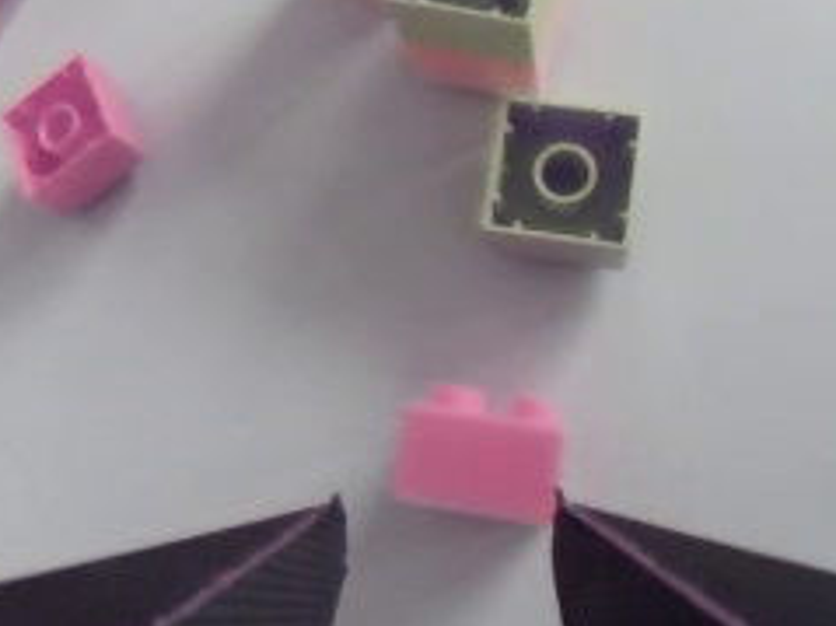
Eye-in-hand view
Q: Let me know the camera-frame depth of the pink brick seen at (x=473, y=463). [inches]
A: 5.8
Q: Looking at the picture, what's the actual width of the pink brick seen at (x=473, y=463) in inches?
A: 0.8
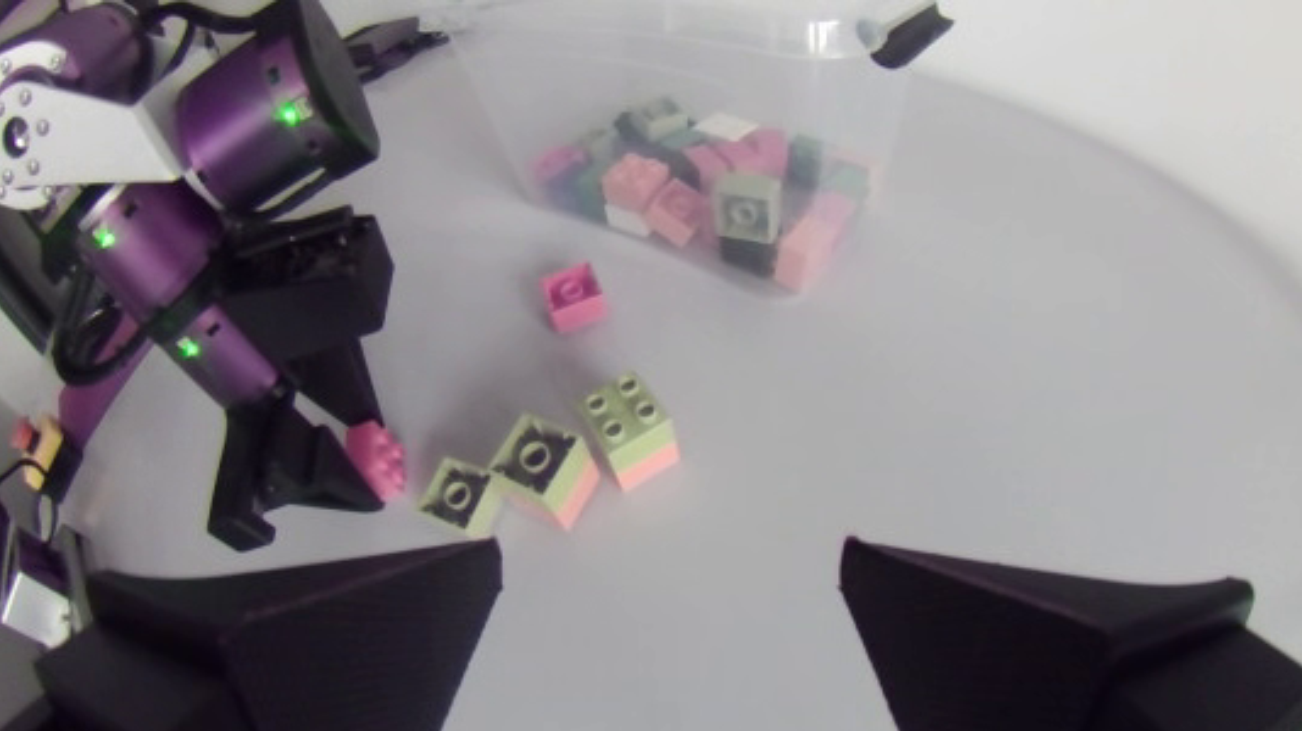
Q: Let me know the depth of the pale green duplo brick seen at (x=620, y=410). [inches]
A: 9.4
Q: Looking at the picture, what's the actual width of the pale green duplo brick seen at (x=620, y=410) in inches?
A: 1.2
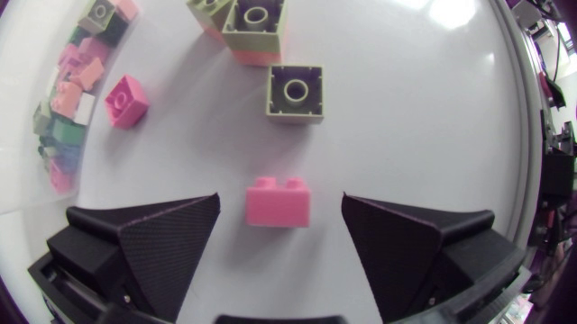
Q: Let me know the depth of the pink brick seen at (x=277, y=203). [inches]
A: 3.8
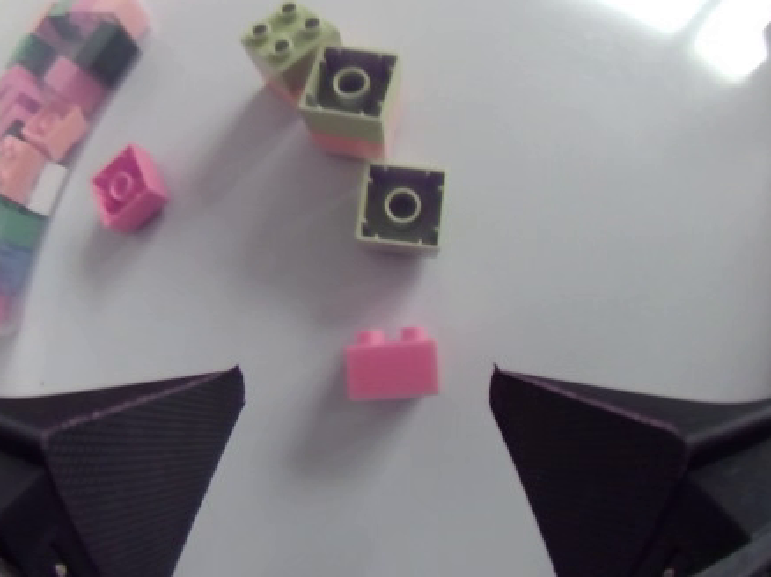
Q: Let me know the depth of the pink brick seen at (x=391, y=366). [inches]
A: 5.2
